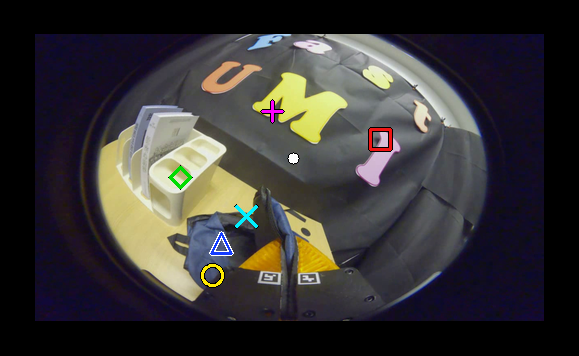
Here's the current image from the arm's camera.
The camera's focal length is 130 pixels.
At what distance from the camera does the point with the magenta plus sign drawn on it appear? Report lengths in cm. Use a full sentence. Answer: The distance between the camera and the point with the magenta plus sign drawn on it comes out to 54.7 cm.
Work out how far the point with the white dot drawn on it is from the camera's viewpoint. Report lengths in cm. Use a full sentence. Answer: The distance between the camera and the point with the white dot drawn on it comes out to 58.9 cm.
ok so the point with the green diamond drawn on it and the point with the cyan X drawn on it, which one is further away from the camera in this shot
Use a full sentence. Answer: Of the pair the point with the green diamond drawn on it and the point with the cyan X drawn on it, the one farther out is the point with the cyan X drawn on it.
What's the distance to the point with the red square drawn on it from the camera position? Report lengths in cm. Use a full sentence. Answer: From the look of it, the point with the red square drawn on it is 52.0 cm from the camera.
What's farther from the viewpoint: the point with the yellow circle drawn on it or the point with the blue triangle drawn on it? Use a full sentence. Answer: Between the point with the yellow circle drawn on it and the point with the blue triangle drawn on it, the more distant from the lens is the point with the blue triangle drawn on it.
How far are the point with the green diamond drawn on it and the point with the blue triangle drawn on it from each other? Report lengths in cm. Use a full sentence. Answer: The point with the blue triangle drawn on it lies at a distance from the point with the green diamond drawn on it of about 21.5 cm.
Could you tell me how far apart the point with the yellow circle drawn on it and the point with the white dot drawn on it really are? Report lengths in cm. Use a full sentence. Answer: The point with the white dot drawn on it lies at a distance from the point with the yellow circle drawn on it of about 55.5 cm.
